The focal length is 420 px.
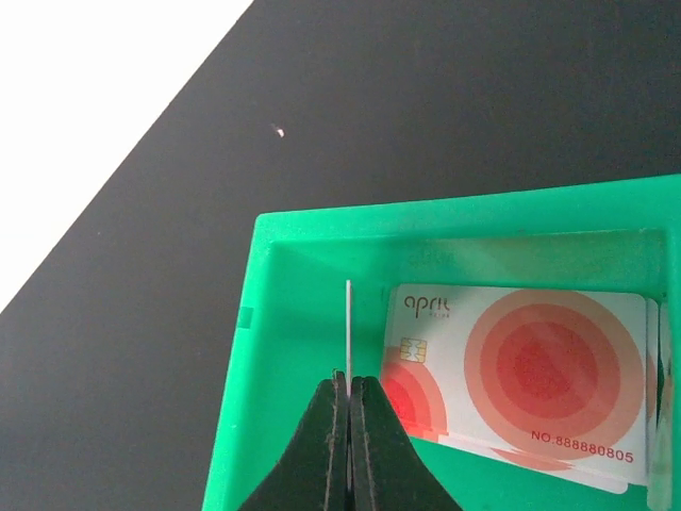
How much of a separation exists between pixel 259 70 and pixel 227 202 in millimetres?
104

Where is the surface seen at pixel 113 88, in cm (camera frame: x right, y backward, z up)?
(-20.0, -37.1, 15.1)

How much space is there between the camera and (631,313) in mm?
126

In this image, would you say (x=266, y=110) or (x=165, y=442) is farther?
(x=266, y=110)

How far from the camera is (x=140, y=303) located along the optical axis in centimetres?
32.3

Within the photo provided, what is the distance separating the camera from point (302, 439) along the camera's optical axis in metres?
0.066

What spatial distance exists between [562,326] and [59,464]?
0.391 meters

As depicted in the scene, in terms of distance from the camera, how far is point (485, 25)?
0.201 m

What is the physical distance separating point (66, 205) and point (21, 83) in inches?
5.70

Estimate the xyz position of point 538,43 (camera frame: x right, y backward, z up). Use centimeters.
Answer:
(9.0, -18.2, 9.4)

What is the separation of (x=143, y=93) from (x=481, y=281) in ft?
1.201

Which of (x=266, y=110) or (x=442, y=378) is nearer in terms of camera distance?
(x=442, y=378)

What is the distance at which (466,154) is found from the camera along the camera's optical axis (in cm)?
18.8

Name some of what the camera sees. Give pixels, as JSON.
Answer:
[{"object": "thin card", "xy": [348, 319]}]

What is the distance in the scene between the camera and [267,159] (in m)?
0.274

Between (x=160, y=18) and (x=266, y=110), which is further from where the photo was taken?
(x=160, y=18)

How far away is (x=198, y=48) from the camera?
0.372 meters

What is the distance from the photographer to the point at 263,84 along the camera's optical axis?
0.299 metres
